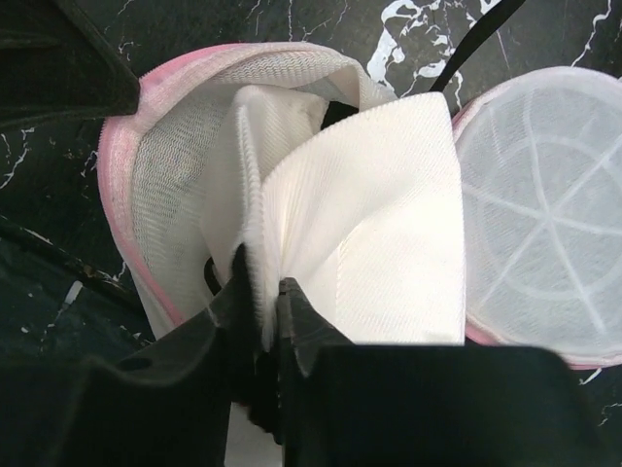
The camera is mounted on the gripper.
Query: For the point at (232, 192) and the point at (483, 176), which is farther from the camera?
Result: point at (483, 176)
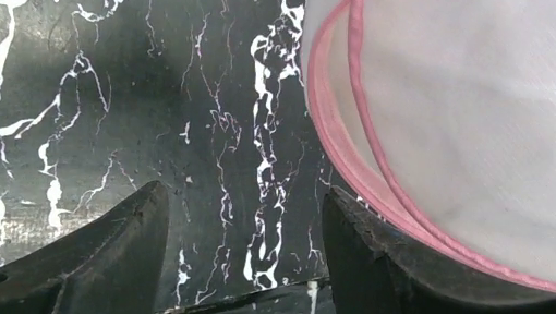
Query: For the point at (273, 118) and the point at (88, 128), which is farther from the camera?
Result: point at (273, 118)
